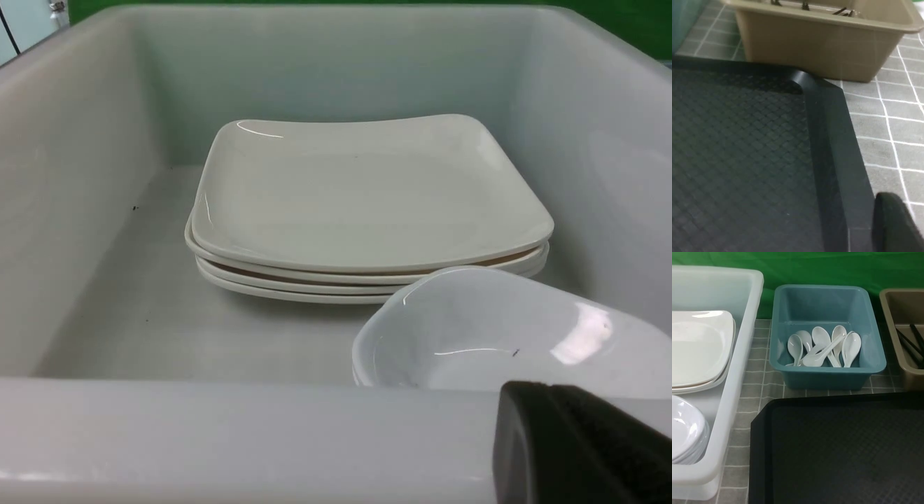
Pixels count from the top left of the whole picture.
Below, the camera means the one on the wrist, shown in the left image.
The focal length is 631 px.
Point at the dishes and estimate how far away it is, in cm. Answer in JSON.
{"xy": [511, 335], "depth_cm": 30.4}
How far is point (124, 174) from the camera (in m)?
0.508
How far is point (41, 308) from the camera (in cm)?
37.0
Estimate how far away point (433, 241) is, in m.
0.416
